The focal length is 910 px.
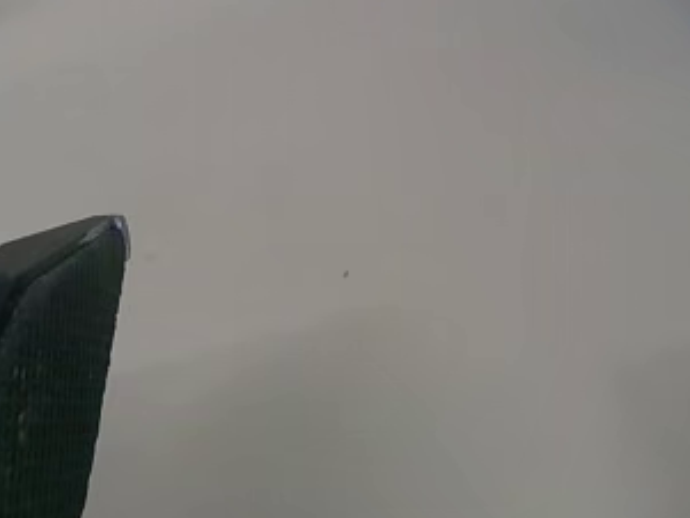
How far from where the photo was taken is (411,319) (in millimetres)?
136

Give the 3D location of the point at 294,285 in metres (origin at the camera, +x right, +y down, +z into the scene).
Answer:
(-0.008, 0.004, 0.140)

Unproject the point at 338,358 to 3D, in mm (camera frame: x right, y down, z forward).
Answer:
(-1, 14, 131)

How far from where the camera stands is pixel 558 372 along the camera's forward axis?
12.8 centimetres

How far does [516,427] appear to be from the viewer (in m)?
0.123

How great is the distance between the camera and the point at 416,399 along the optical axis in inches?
4.98

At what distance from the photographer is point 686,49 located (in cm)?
18.2

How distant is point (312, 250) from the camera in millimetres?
146

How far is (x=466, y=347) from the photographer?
0.435 ft

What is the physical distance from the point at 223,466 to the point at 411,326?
0.036m

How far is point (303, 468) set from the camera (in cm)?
11.7

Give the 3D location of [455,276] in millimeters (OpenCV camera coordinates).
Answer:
(17, 3, 142)

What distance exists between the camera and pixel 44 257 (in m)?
0.083
